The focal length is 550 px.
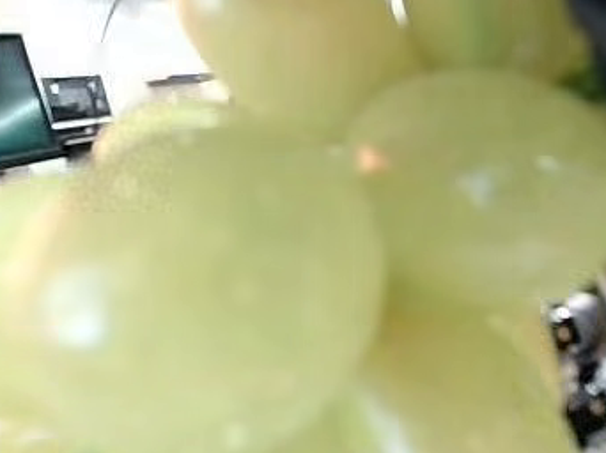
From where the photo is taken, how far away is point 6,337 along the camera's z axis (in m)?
0.062

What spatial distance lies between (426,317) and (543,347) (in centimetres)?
1.9

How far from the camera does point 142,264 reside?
54 mm

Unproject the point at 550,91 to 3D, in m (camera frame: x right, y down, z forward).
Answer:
(0.028, -0.015, 0.059)

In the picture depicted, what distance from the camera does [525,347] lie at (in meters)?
0.065

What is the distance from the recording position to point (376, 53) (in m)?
0.069

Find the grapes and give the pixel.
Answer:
(204, 273)

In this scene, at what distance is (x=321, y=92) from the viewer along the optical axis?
7.1 cm

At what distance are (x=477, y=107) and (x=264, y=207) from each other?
0.026 m

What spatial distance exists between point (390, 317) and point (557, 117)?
0.029 meters

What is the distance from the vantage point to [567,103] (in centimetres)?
5.8

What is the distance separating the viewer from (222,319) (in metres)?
0.054

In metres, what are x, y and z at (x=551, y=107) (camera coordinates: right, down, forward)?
(0.027, -0.013, 0.057)

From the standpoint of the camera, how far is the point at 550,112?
5.7 centimetres
